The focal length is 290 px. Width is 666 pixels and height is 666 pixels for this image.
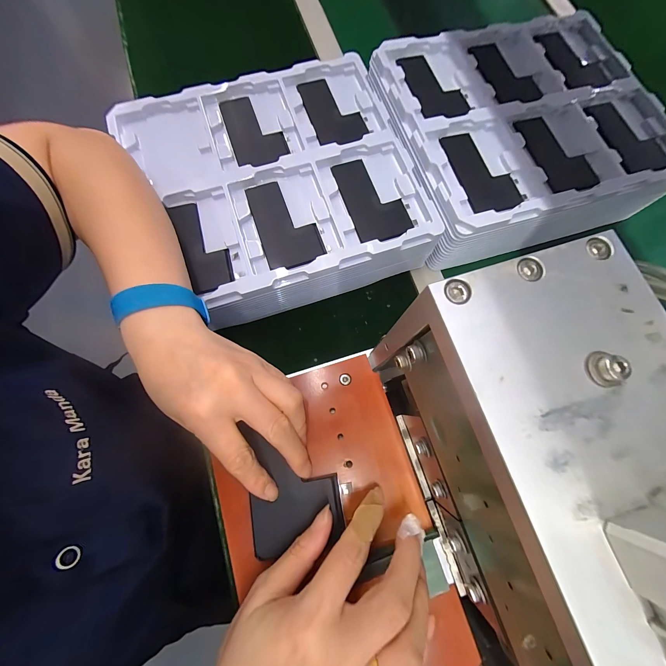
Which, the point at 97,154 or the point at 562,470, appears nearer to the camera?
the point at 562,470

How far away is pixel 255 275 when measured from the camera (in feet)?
0.94

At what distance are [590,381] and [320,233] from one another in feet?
0.88

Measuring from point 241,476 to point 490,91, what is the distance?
496mm

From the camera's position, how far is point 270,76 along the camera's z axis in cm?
34.9

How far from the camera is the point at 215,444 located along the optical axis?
0.563 feet

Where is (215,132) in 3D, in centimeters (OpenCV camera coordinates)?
(-14.0, -24.1, 34.3)

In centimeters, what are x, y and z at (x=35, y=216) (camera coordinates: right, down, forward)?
(-22.4, -8.8, 21.5)

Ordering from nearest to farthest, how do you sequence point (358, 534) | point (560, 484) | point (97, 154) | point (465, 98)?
1. point (560, 484)
2. point (358, 534)
3. point (97, 154)
4. point (465, 98)

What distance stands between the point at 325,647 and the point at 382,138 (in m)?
0.43

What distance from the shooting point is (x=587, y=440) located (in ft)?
0.30

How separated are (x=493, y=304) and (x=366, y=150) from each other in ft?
1.01

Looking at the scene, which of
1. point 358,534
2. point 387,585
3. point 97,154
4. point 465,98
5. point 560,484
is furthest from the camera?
point 465,98

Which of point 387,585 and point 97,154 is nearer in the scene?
point 387,585

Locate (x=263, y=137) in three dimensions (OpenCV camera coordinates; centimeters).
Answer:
(-8.4, -23.7, 34.6)

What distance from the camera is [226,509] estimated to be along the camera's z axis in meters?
0.20

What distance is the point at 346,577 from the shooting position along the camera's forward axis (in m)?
0.16

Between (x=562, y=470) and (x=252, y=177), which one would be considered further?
(x=252, y=177)

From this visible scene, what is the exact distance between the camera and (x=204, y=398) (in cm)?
16.7

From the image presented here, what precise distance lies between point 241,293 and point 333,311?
12.1 centimetres

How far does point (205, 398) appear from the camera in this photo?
0.548 ft

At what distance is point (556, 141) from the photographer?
34.3 cm

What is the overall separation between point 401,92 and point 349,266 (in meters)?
0.23
